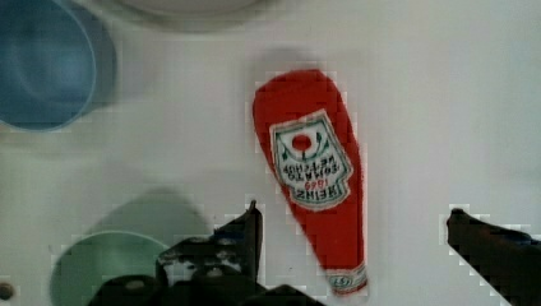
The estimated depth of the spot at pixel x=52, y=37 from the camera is 349 millimetres.
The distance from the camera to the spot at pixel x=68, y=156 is 352 millimetres.
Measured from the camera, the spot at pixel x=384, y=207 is 342 millimetres away.
